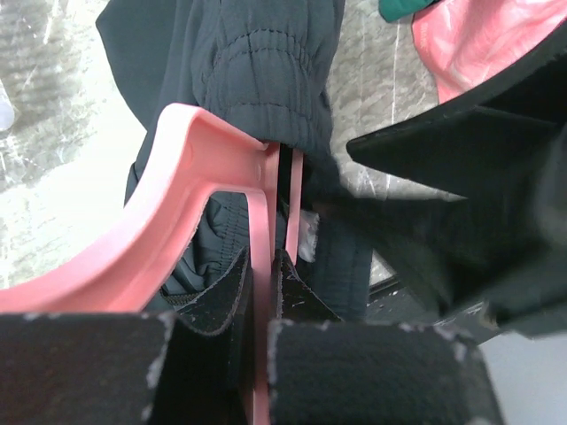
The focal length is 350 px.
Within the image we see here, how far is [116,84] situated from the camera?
0.336 meters

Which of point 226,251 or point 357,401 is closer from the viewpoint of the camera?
point 357,401

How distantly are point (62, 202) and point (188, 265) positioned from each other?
0.226m

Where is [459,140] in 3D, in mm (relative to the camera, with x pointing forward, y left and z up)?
(139, -71, 30)

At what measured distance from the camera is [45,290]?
0.201ft

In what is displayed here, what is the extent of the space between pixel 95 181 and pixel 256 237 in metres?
0.300

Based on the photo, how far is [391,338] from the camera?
0.033 m

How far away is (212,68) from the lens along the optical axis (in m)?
0.169

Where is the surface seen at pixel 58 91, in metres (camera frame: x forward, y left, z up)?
(0.344, 0.225, 0.124)

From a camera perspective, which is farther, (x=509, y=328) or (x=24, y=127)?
(x=24, y=127)

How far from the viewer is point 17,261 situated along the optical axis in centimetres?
35.4

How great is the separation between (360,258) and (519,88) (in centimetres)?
14.1

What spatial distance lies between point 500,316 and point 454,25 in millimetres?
338

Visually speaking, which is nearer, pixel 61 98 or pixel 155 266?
pixel 155 266

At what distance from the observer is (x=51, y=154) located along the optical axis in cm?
34.9

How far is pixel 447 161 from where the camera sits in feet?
0.497

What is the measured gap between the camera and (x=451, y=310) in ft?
0.435
